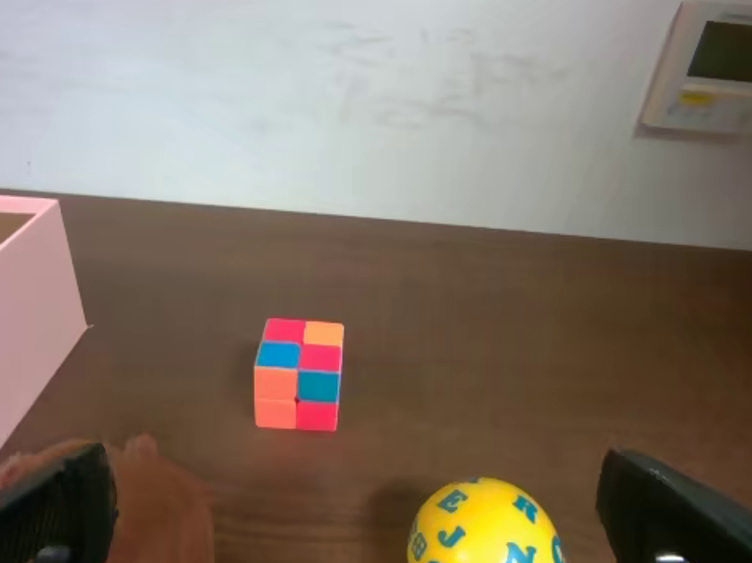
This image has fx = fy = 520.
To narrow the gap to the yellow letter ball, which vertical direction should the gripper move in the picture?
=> down
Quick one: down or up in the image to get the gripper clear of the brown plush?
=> up
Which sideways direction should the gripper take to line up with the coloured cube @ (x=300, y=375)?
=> left
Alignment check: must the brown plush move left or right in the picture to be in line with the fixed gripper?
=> right
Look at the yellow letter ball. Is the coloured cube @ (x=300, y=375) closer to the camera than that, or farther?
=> farther
